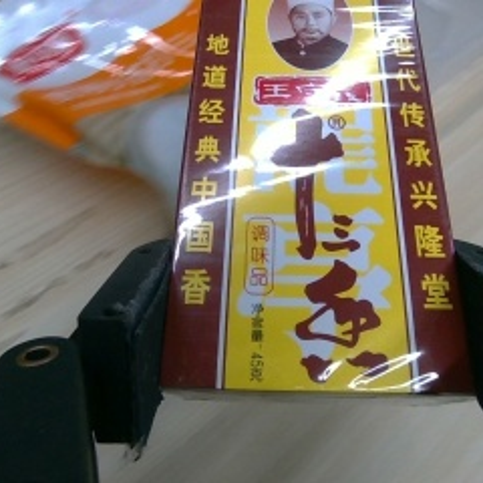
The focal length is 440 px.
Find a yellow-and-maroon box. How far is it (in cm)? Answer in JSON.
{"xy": [314, 202], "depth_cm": 8.7}
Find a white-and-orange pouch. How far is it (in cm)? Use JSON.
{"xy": [65, 71], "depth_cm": 21.9}
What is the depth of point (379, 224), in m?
0.09
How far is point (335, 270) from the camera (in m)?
0.08
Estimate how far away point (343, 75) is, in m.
0.10
